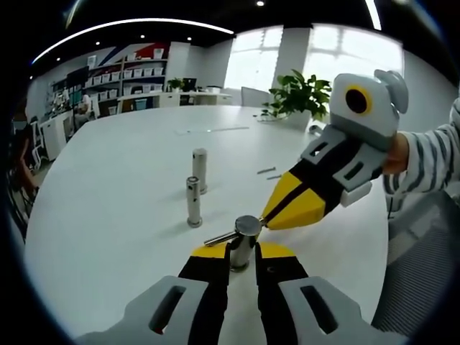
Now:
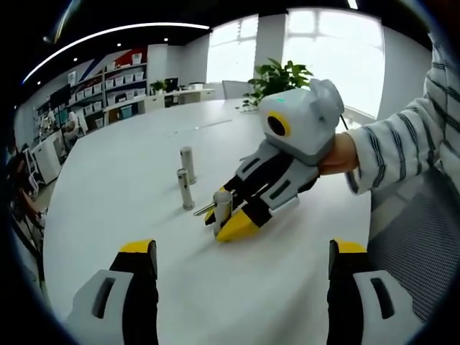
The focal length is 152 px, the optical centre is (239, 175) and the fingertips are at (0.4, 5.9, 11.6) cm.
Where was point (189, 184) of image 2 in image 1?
[199, 196]
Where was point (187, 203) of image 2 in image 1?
[193, 218]
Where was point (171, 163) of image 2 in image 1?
[179, 165]
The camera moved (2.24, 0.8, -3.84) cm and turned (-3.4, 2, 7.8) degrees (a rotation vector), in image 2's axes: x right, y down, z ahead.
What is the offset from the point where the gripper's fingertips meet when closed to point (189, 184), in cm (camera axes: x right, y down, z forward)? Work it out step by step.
Same point in image 1: (199, 196)
Lens distortion: small
With the camera's turn undone = (199, 196) rotated by (3.4, -2, -7.8) degrees = (196, 193)
Shift in y = 193 - 184 = 9 px, too small to triangulate
Depth ≈ 19.3 cm
Right of the camera ≈ -6.8 cm
Down from the camera ≈ 1.2 cm
Offset = (right, down, depth) - fingertips = (-6.8, 1.2, 19.3) - (0.4, 5.9, 11.6) = (-7.2, -4.7, 7.7) cm
Would the fingertips close on that exact spot? no
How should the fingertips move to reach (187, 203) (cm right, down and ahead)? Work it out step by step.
Same point in image 1: (193, 218)
Lens distortion: too large to triangulate
Depth ≈ 20.4 cm
Right of the camera ≈ -7.5 cm
Down from the camera ≈ 3.9 cm
Offset = (right, down, depth) - fingertips = (-7.5, 3.9, 20.4) - (0.4, 5.9, 11.6) = (-7.9, -2.0, 8.8) cm
Would the fingertips close on that exact spot? no
